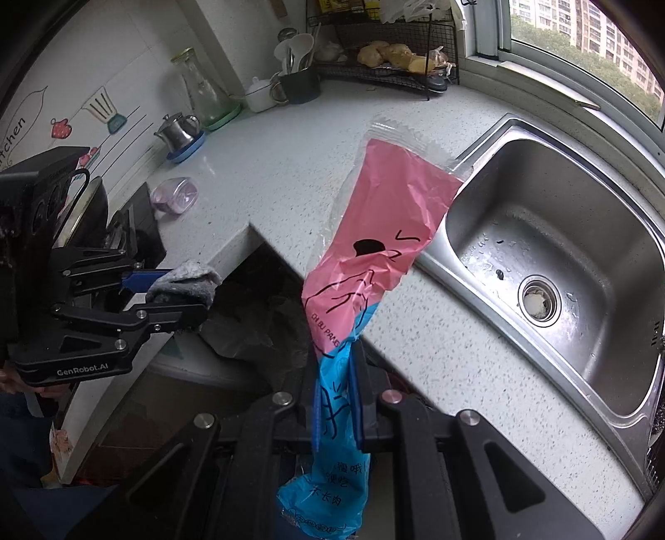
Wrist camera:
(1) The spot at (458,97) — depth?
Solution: roughly 361 millimeters
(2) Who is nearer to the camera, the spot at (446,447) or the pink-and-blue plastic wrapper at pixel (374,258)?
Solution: the spot at (446,447)
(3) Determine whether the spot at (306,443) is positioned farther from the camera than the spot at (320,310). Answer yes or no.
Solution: no
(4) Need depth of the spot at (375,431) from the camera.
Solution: roughly 66 millimeters
